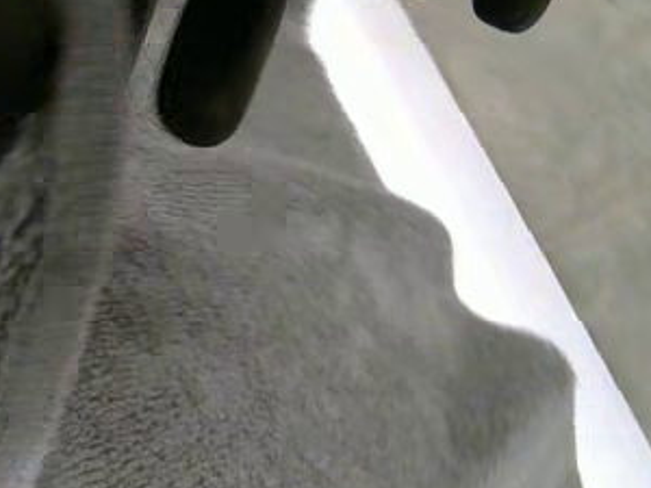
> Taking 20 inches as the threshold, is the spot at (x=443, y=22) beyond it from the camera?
Yes
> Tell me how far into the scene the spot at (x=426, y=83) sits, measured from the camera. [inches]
29.2 inches
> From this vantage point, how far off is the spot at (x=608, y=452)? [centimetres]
60.0 centimetres
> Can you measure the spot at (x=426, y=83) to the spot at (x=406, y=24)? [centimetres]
7.7 centimetres
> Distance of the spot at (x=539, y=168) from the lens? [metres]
0.730 metres
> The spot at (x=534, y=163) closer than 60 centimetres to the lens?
No
